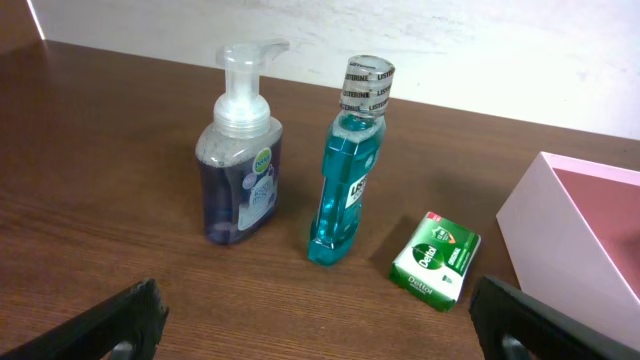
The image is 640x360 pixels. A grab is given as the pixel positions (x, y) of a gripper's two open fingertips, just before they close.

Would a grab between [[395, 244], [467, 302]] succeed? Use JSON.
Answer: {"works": true}

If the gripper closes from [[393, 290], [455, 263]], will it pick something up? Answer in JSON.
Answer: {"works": false, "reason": "finger_hits_object"}

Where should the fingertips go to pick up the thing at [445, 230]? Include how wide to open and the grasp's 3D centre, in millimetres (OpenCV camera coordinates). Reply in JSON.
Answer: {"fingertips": [[396, 242], [471, 285]], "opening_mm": 75, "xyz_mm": [103, 77, 302]}

